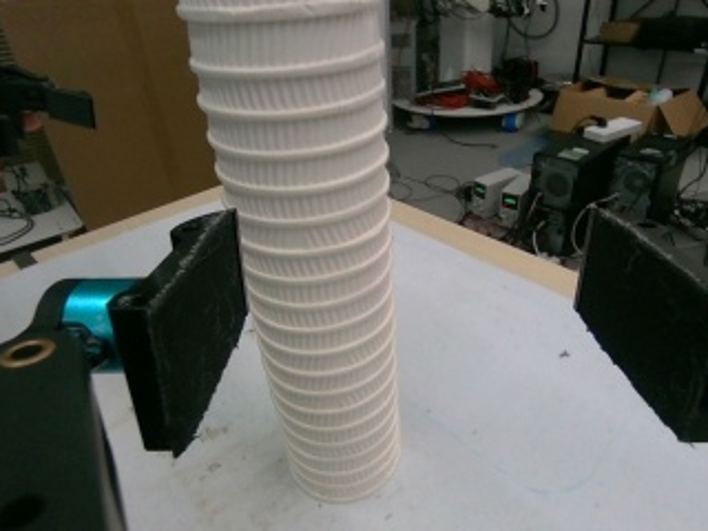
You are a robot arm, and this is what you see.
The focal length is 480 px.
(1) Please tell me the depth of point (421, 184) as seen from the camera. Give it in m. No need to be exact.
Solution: About 2.44 metres
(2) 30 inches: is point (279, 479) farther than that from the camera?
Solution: No
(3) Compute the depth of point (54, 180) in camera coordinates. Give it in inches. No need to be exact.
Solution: About 84 inches
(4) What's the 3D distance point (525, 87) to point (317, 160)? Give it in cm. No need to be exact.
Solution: About 334 centimetres
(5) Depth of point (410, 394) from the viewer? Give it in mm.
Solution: About 381 millimetres
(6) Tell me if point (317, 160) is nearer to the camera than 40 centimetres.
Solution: Yes
